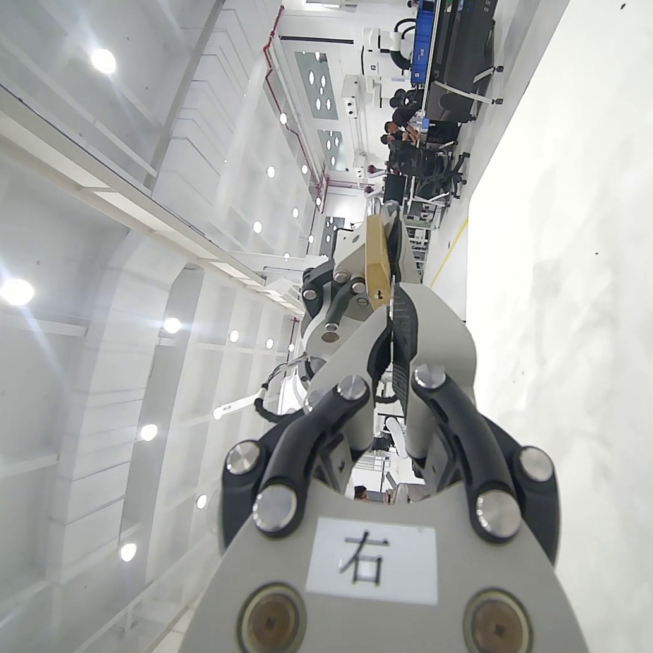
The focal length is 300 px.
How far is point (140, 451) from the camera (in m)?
3.380
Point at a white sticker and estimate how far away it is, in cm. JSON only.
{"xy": [359, 559], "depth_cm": 5.1}
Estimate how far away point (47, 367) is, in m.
2.527
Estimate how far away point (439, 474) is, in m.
0.079
